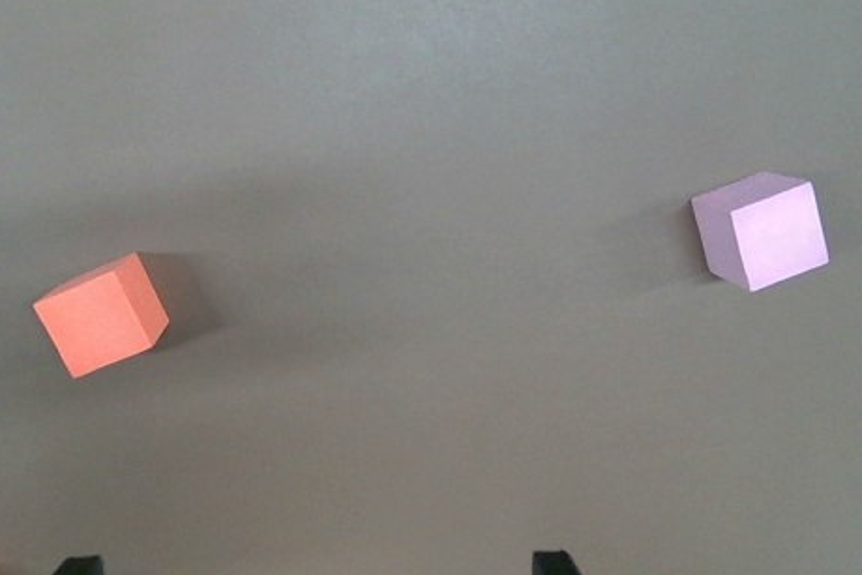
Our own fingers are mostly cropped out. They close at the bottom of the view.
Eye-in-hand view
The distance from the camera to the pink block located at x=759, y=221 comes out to 494 mm.
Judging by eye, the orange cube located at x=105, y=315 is 491 mm from the camera.
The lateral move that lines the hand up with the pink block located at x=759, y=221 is 281 mm to the right.
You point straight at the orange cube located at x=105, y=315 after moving 165 mm to the left and 10 mm up.
